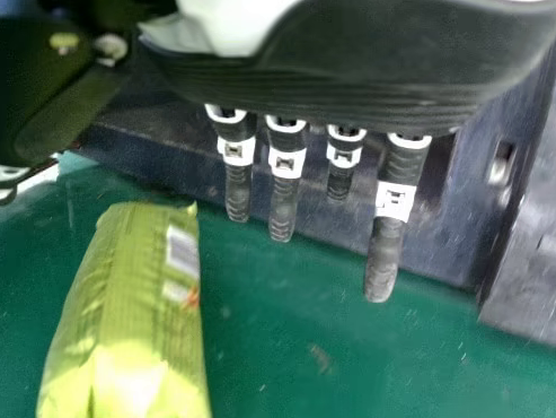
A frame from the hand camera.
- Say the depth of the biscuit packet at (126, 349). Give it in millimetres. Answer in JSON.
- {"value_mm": 120}
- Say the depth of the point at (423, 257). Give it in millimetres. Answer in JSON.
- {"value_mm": 244}
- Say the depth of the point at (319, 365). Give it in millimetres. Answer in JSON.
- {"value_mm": 191}
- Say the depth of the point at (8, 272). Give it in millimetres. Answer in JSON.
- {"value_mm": 213}
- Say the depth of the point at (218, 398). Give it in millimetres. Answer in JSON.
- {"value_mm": 169}
